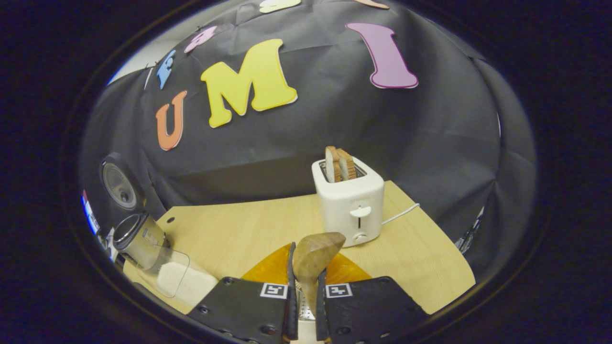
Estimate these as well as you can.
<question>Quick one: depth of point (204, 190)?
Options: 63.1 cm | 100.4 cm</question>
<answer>63.1 cm</answer>
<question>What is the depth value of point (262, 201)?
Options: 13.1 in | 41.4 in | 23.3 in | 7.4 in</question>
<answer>23.3 in</answer>
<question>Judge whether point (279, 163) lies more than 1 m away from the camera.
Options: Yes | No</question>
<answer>No</answer>
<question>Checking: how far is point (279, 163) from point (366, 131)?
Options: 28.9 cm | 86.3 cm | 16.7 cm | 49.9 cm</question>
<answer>28.9 cm</answer>
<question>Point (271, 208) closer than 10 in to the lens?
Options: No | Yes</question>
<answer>No</answer>
